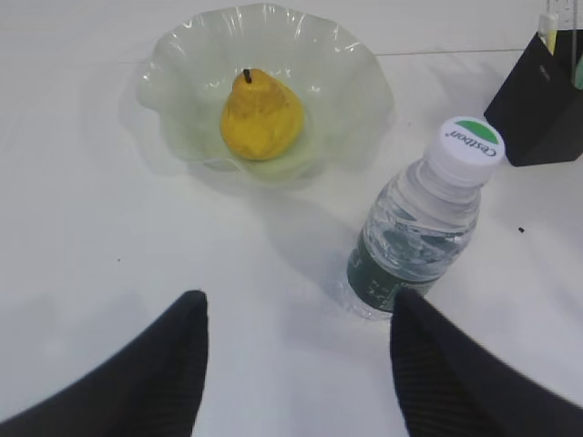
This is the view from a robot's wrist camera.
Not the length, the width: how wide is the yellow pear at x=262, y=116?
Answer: 6.9 centimeters.
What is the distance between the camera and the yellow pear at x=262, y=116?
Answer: 36.1 centimeters.
